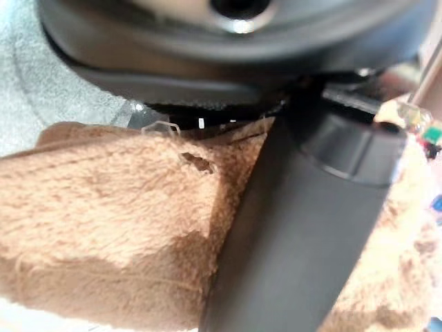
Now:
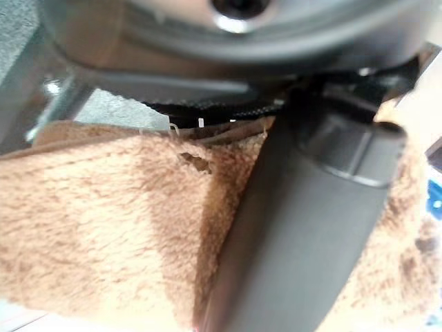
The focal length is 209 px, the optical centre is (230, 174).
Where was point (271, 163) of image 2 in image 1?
on the gripper
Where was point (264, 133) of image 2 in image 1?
moved
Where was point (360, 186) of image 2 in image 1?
moved
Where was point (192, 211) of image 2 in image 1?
moved
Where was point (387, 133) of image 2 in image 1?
on the gripper
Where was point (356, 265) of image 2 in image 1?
on the gripper
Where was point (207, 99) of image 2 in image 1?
on the gripper
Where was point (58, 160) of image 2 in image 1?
moved
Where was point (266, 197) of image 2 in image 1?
on the gripper
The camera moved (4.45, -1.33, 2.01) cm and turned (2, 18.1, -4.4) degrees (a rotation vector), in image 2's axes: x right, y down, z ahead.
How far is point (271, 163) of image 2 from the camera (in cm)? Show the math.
Match in image 1: it moves with the camera, so can't triangulate
Depth by eye ≈ 6.3 cm
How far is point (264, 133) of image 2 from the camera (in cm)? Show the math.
Match in image 1: it moved, so can't triangulate
Depth by eye ≈ 8.0 cm
